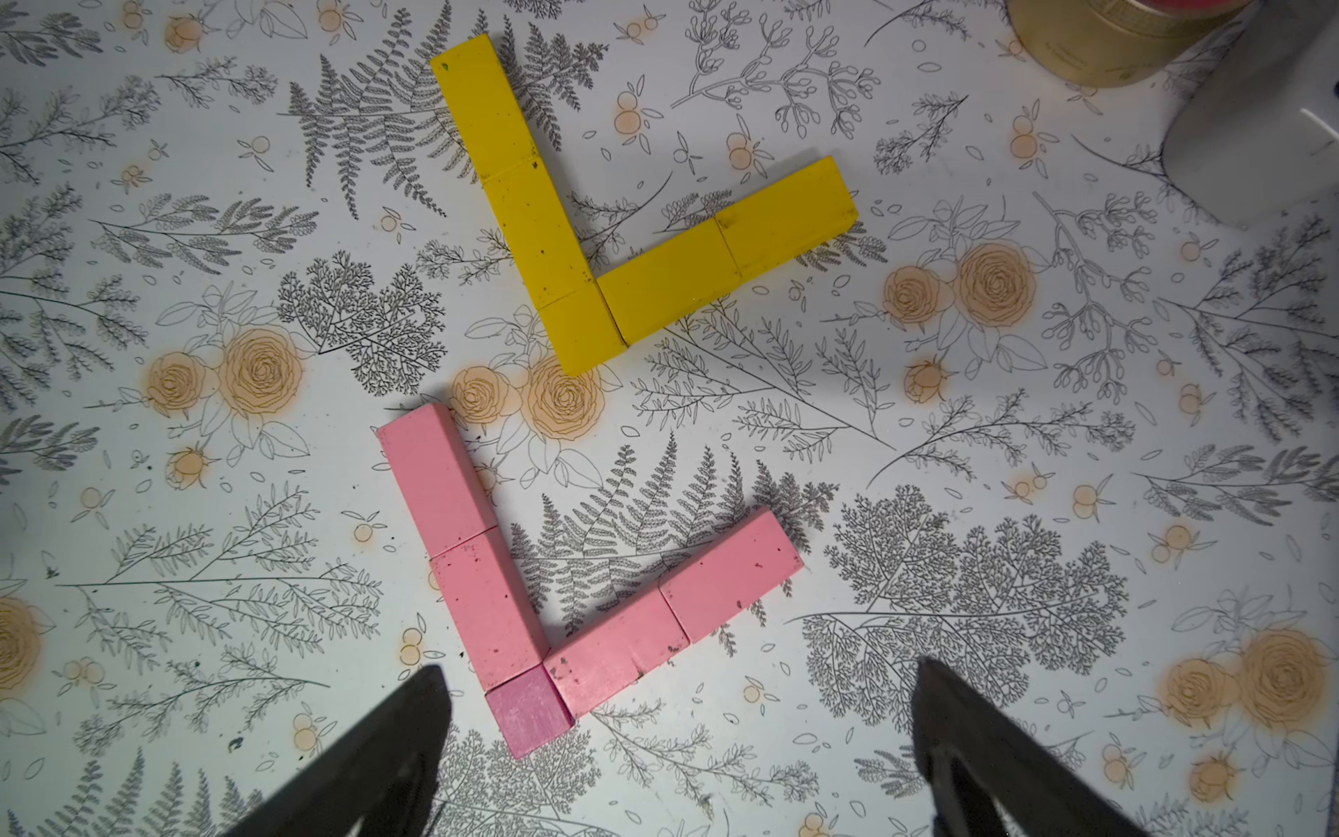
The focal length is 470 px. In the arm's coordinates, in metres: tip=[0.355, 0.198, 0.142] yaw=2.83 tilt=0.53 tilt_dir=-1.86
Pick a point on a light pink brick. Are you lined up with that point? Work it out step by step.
Light pink brick: at (420, 440)
Spot straight below the gripper: (682, 558)
Error right in the picture ≈ -0.120 m
Error up in the picture ≈ 0.050 m
Picture right, in the arm's axes = (cos(yaw), sin(yaw)) = (cos(2.83), sin(2.83)) = (-0.952, 0.307)
Picture up, in the arm's axes = (-sin(yaw), cos(yaw)) = (-0.307, -0.952)
Move = error right × picture right + error up × picture up = -0.120 × (-0.952, 0.307) + 0.050 × (-0.307, -0.952) = (0.099, -0.084) m
New position = tip + move = (0.355, 0.198) + (0.099, -0.084) = (0.454, 0.114) m
Distance to move = √(0.099² + (-0.084)²) = 0.130 m
Lined up (within 0.02 m)? 0.130 ≥ 0.02, so no
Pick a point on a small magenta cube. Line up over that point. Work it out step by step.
Small magenta cube: at (527, 704)
Spot straight below the gripper: (682, 558)
Error right in the picture ≈ -0.069 m
Error up in the picture ≈ -0.060 m
Picture right, in the arm's axes = (cos(yaw), sin(yaw)) = (cos(2.83), sin(2.83)) = (-0.952, 0.307)
Picture up, in the arm's axes = (-sin(yaw), cos(yaw)) = (-0.307, -0.952)
Move = error right × picture right + error up × picture up = -0.069 × (-0.952, 0.307) + (-0.060) × (-0.307, -0.952) = (0.084, 0.036) m
New position = tip + move = (0.355, 0.198) + (0.084, 0.036) = (0.439, 0.234) m
Distance to move = √(0.084² + 0.036²) = 0.091 m
Already lined up (within 0.02 m)? 0.091 ≥ 0.02, so no
